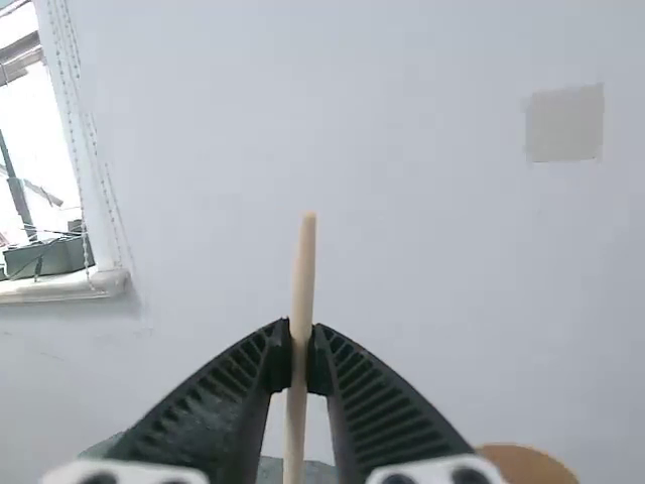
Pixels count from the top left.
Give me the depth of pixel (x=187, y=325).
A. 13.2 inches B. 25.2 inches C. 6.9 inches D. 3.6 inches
B
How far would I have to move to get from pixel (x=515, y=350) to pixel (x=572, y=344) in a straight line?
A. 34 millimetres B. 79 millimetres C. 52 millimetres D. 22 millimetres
C
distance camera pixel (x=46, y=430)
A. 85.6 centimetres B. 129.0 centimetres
A
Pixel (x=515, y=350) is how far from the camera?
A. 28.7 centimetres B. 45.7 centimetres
B
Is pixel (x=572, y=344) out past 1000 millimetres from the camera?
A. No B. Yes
A
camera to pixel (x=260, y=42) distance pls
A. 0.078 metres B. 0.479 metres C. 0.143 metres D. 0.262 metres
B
